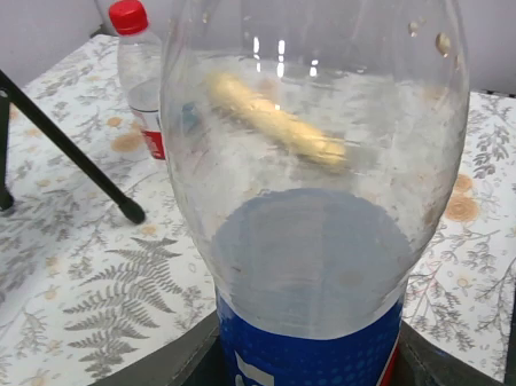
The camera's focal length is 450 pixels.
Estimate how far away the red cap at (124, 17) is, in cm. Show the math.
True size ~ 3.0 cm
Endpoints: (112, 21), (145, 12)
Size in pixels = sqrt((145 - 112)**2 + (21 - 12)**2) = 34 px
Depth = focal length * true size / size in pixels = 450 * 3.0 / 34 = 39.7 cm
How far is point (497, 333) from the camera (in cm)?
37.3
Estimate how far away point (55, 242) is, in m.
0.455
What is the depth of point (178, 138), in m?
0.075
